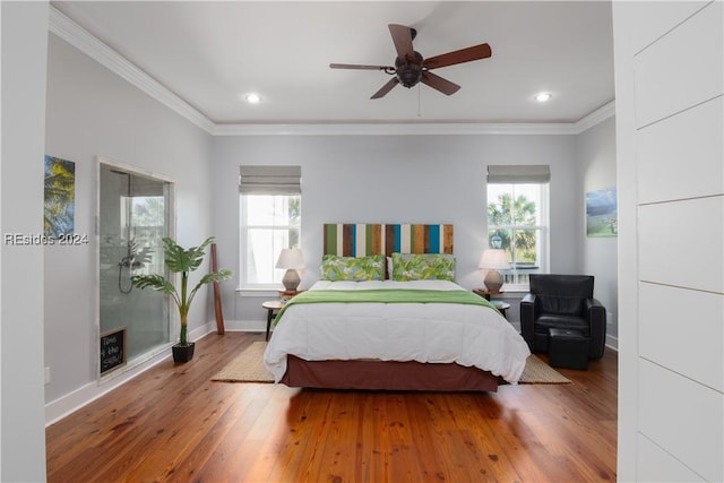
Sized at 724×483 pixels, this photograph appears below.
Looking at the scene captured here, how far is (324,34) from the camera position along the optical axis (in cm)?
264

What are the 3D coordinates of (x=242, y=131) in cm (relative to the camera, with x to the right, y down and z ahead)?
(-163, -150, 475)

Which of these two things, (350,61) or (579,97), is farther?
(579,97)

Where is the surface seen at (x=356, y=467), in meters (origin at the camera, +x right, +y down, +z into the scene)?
(-0.03, 1.23, 1.89)

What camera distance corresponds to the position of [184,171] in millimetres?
4098

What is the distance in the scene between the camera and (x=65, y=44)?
2.50 meters

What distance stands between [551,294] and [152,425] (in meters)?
4.02

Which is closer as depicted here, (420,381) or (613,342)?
(420,381)

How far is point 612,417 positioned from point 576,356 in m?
0.96

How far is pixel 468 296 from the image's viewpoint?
9.98 ft

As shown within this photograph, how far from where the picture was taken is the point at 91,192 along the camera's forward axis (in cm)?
273

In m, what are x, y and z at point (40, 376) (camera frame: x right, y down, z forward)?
(-0.80, 0.33, 0.86)

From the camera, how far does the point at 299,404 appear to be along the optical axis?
8.65ft

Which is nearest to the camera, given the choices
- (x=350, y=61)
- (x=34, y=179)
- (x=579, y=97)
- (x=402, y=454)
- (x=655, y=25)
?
(x=655, y=25)

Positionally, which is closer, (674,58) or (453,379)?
(674,58)

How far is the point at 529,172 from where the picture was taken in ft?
15.4

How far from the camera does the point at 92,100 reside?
2752mm

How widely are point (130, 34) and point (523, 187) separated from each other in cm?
462

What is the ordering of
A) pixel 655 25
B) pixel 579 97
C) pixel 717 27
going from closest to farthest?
pixel 717 27 < pixel 655 25 < pixel 579 97

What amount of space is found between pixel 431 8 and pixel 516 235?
3315 mm

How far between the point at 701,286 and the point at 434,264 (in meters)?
3.81

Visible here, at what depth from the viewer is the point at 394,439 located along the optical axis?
216cm

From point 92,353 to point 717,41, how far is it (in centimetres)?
367
